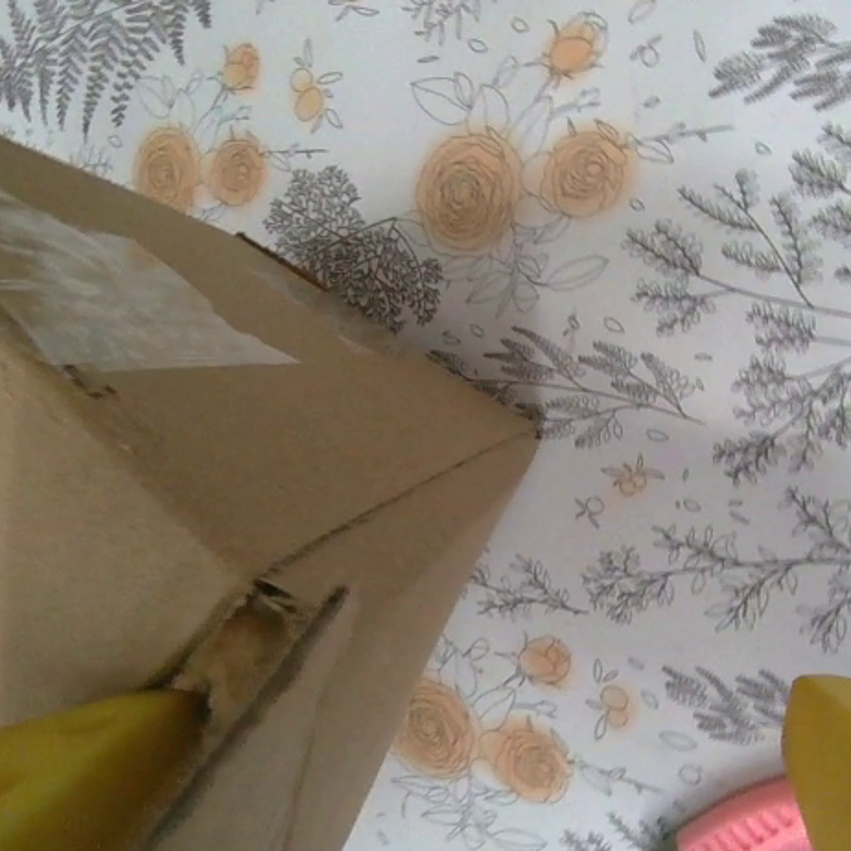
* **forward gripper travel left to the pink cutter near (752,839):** 0.069 meters.
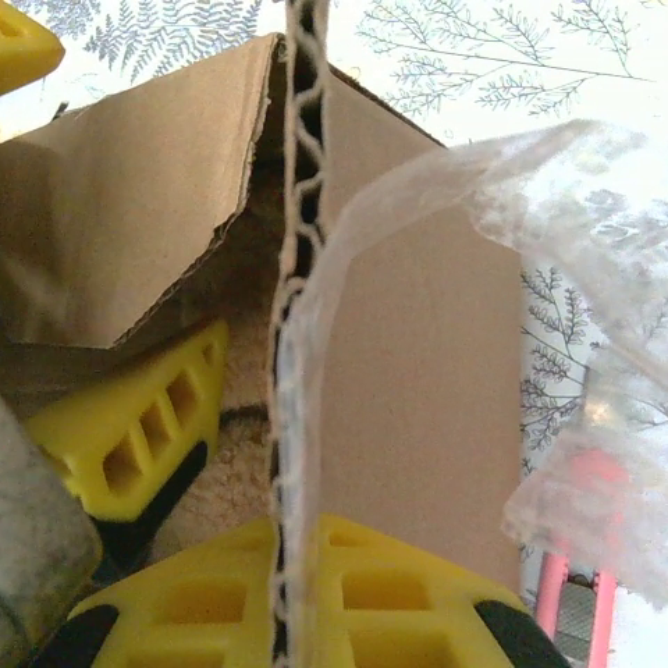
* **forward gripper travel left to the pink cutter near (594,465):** 0.125 meters.
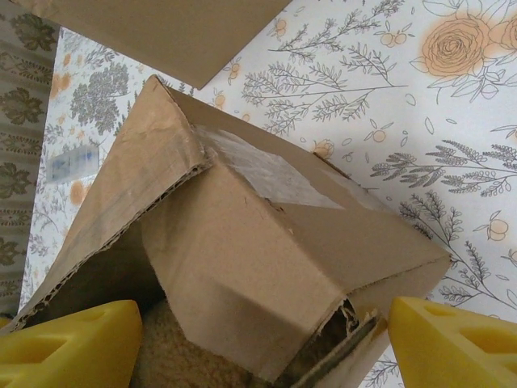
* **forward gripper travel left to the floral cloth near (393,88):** 0.182 meters.
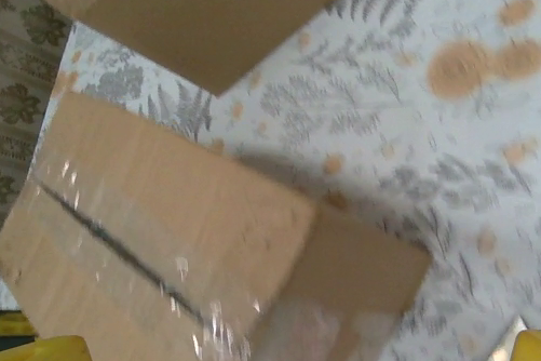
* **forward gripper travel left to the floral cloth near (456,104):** 0.238 meters.
